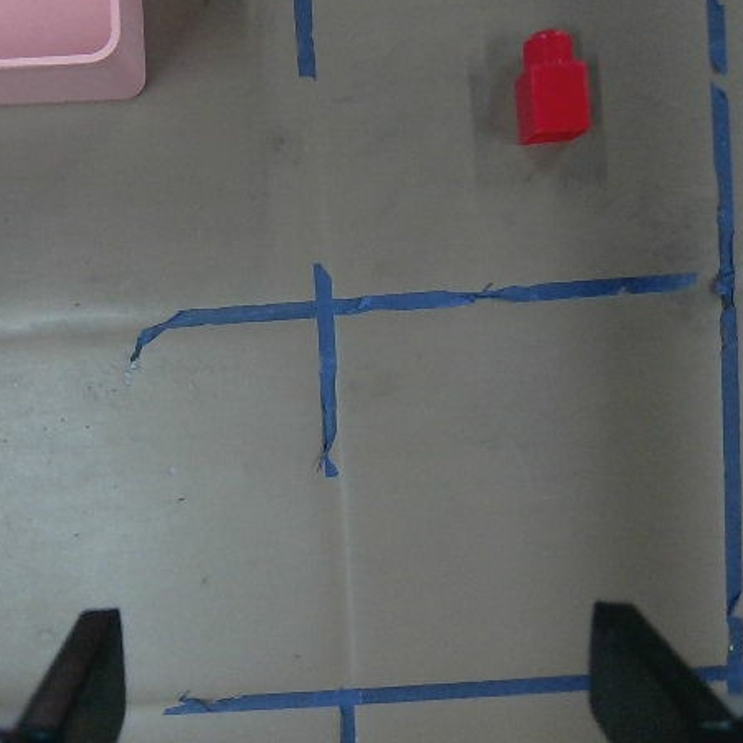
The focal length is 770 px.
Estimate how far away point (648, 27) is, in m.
0.446
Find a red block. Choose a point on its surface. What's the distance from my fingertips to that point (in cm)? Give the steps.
Where the fingertips would meet: at (352, 623), depth: about 16.0 cm
Red block: at (553, 81), depth: about 41.7 cm
Forward = object depth - fingertip depth = 41.7 - 16.0 = 25.7 cm
Right of the fingertips: about 12.8 cm
Down from the fingertips: about -20.2 cm
Straight-line distance = sqrt(forward^2 + right^2 + down^2) = sqrt(25.7^2 + 12.8^2 + (-20.2)^2) = 35.1 cm
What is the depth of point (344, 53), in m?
0.449
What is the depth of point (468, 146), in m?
0.451
